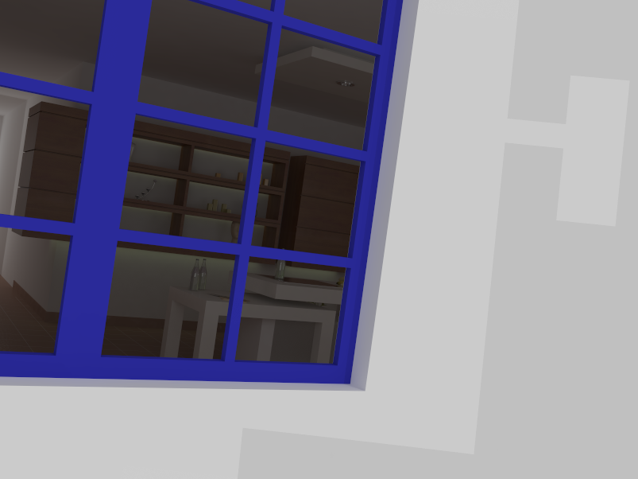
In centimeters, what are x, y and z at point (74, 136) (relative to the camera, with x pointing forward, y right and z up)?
(628, -221, 93)

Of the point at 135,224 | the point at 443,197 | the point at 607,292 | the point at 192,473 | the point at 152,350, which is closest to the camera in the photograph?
the point at 192,473

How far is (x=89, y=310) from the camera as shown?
1807 mm

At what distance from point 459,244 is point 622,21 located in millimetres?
1114

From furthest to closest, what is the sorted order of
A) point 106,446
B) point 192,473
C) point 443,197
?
point 443,197, point 192,473, point 106,446

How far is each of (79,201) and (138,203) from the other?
16.4 feet

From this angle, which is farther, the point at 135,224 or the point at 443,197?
the point at 135,224

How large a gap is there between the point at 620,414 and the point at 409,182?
138cm

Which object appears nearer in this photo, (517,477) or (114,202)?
(114,202)

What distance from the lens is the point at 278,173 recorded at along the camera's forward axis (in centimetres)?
751

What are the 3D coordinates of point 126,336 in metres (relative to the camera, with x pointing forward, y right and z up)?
(6.46, -1.77, -0.89)

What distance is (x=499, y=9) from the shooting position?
2328 millimetres

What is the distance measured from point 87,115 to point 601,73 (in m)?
4.90

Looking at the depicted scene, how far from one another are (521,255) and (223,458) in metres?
1.22

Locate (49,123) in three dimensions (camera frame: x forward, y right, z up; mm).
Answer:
(6166, -2388, 1025)

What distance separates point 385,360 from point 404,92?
0.83m

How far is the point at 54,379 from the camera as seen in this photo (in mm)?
1763

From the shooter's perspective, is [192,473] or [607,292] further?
[607,292]

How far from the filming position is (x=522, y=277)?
2468 millimetres

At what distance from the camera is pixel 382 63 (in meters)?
2.21

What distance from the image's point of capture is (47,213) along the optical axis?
6217 millimetres

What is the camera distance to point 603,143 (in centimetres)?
263

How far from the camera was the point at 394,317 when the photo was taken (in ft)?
7.22
